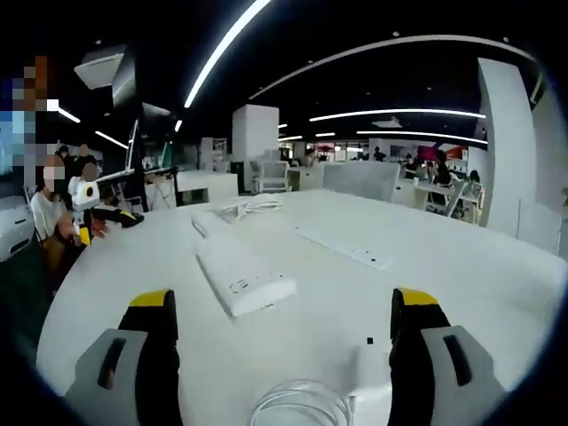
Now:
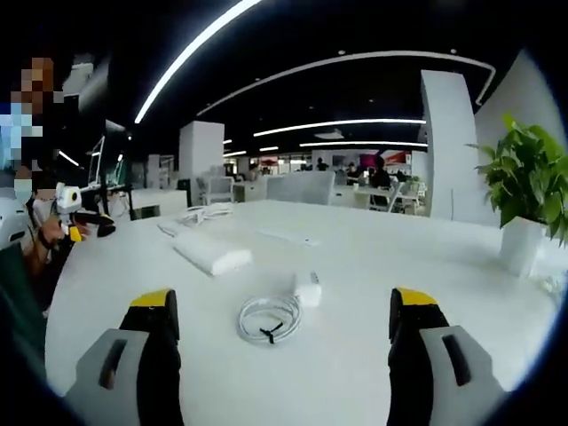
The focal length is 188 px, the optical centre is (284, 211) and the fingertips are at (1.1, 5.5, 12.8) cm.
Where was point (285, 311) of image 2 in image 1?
[326, 415]
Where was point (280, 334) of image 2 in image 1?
out of view
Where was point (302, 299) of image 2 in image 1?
[359, 400]
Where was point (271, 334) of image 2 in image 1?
out of view
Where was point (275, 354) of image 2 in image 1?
out of view
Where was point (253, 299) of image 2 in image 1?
[278, 393]
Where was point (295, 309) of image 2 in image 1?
[341, 417]
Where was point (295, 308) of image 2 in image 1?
[343, 416]
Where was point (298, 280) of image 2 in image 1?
[362, 374]
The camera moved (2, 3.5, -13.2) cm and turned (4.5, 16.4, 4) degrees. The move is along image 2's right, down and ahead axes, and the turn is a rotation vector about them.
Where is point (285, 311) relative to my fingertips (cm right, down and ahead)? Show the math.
Same point in image 1: (326, 415)
Lens distortion: too large to triangulate
Estimated depth: about 20.3 cm
Right of the camera: about 0.1 cm
Down from the camera: about 12.0 cm
Offset = (right, down, depth) - fingertips = (0.1, 12.0, 20.3) - (1.1, 5.5, 12.8) = (-1.0, 6.5, 7.5) cm
Would closing now pinch that exact spot? no
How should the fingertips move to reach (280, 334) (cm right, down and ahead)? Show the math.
Same point in image 1: out of view, so can't triangulate
Estimated depth: about 16.4 cm
Right of the camera: about -0.4 cm
Down from the camera: about 12.7 cm
Offset = (right, down, depth) - fingertips = (-0.4, 12.7, 16.4) - (1.1, 5.5, 12.8) = (-1.5, 7.2, 3.6) cm
Would closing now pinch that exact spot? no
